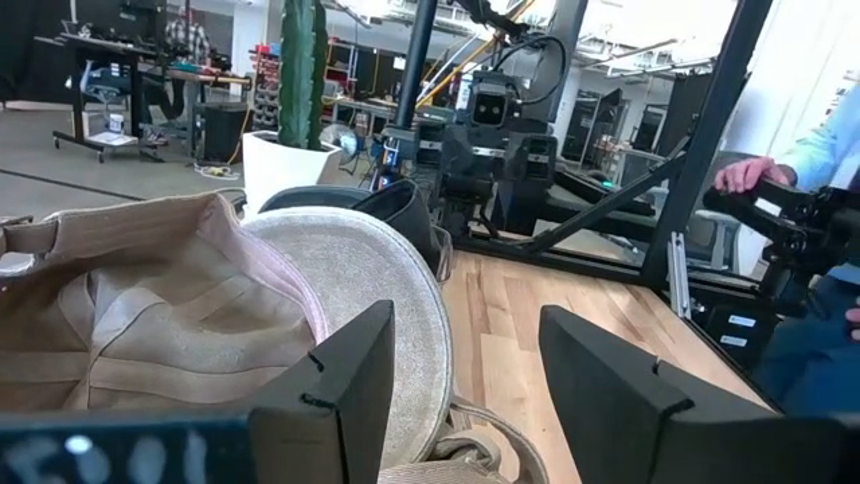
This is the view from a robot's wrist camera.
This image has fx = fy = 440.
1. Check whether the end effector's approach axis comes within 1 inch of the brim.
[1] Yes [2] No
2
